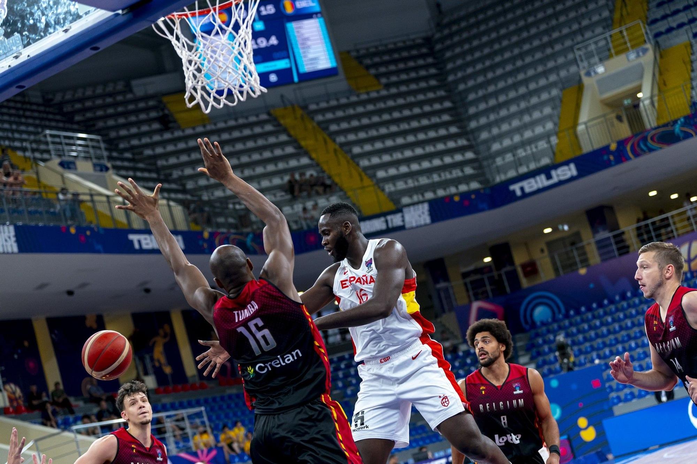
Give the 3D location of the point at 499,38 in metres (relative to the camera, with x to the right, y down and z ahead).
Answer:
(5.29, -6.75, 25.92)

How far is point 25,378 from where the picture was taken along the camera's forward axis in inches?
718

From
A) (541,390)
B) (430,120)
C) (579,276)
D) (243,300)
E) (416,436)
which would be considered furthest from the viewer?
(430,120)

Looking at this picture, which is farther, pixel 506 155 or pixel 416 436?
pixel 506 155

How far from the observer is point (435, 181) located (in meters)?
23.0

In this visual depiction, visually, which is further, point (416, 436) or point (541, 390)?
point (416, 436)

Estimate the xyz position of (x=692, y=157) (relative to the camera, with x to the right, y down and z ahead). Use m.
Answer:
(9.26, -2.01, 19.97)

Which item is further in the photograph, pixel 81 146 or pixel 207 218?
pixel 81 146

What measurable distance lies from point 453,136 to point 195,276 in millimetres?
21787

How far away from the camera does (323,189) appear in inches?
864

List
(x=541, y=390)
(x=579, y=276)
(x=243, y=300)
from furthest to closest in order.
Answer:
1. (x=579, y=276)
2. (x=541, y=390)
3. (x=243, y=300)

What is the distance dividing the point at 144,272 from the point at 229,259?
1494cm

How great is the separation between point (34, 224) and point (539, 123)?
50.7 ft

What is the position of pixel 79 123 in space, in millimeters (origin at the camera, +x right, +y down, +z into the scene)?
(-8747, -3522, 24125)

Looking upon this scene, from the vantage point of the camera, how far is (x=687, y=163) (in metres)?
20.4

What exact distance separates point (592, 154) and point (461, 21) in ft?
34.4

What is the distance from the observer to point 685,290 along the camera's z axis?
4.37m

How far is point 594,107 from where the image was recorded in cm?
2236

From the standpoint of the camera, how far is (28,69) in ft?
17.5

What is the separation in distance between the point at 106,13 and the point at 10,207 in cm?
1000

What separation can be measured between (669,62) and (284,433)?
69.8 feet

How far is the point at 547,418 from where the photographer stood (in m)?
5.31

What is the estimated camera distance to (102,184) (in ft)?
65.6
